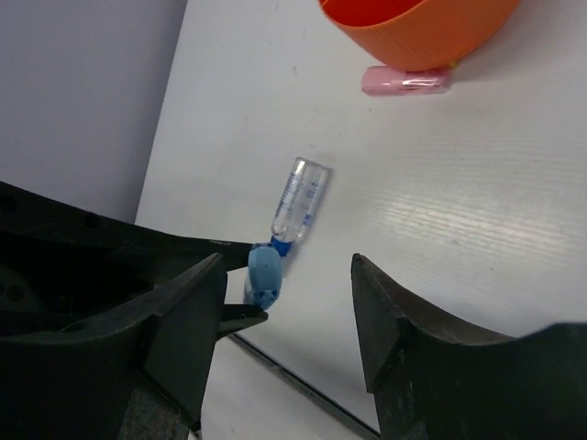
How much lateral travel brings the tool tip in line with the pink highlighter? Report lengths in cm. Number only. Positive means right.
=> +9.8
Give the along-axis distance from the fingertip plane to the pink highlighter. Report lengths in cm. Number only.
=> 21.8
